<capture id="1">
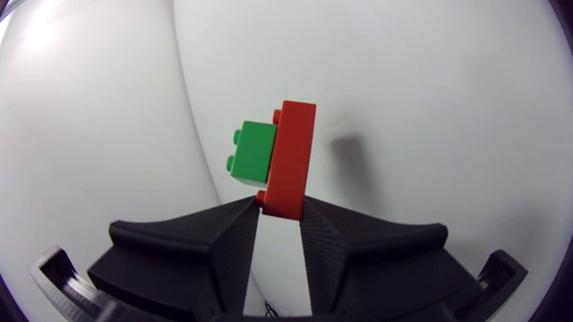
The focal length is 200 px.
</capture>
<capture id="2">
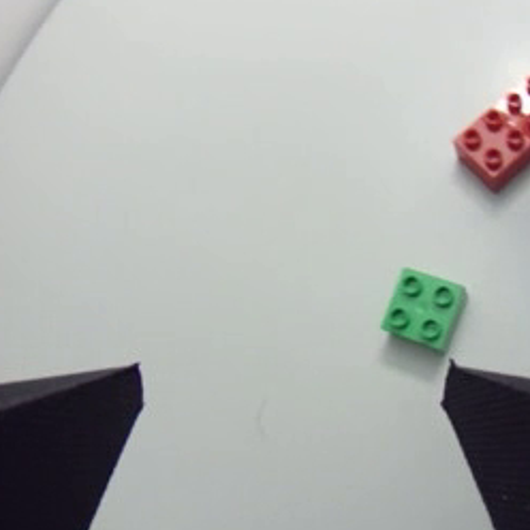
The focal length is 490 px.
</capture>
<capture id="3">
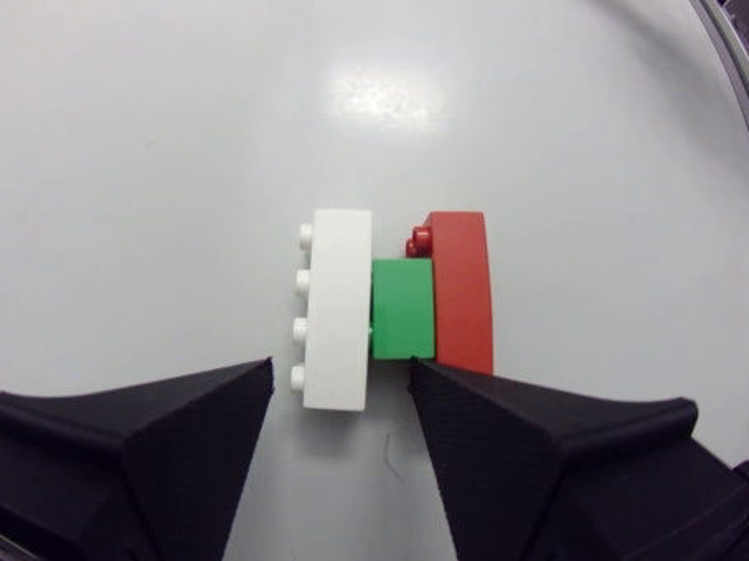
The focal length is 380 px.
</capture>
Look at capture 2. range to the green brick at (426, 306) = 8.5 inches
